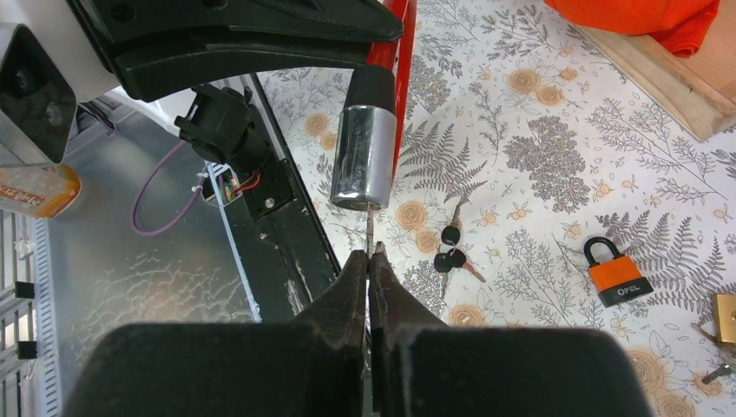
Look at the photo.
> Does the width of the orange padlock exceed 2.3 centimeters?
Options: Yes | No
Yes
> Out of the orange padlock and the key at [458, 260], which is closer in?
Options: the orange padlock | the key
the orange padlock
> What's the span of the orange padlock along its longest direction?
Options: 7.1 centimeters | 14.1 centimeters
7.1 centimeters
